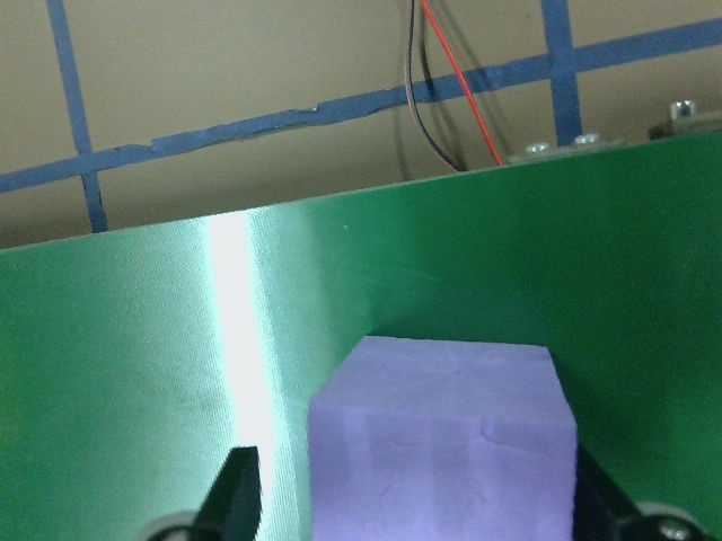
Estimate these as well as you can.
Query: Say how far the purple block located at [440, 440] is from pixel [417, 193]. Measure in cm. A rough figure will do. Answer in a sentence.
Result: A straight line from the purple block located at [440, 440] to pixel [417, 193] would be 8 centimeters long.
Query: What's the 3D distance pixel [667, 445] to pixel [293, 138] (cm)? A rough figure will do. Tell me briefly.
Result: The 3D distance between pixel [667, 445] and pixel [293, 138] comes to 19 centimeters.
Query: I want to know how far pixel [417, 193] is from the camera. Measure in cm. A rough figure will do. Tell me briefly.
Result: Measured from the camera, pixel [417, 193] is 16 centimeters away.
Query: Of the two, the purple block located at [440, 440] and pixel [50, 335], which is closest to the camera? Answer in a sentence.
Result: In the depth comparison of the purple block located at [440, 440] and pixel [50, 335], the closer one is the purple block located at [440, 440].
